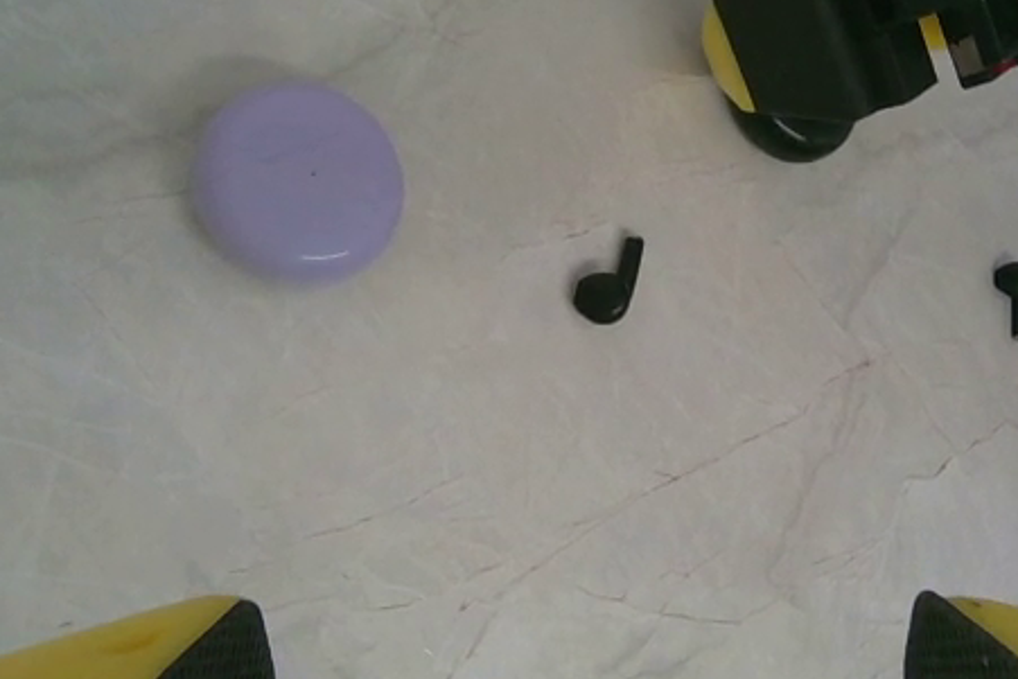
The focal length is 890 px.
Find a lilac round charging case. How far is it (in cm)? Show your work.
Position in the image: (296, 179)
Opposite edges: (192, 181), (402, 181)
Size in pixels = 402 - 192 = 210 px
Actual size ≈ 4.9 cm
Depth = focal length * actual size / size in pixels = 890 * 4.9 / 210 = 20.8 cm
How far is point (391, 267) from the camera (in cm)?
23.6
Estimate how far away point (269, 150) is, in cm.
20.4
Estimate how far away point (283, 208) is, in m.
0.20
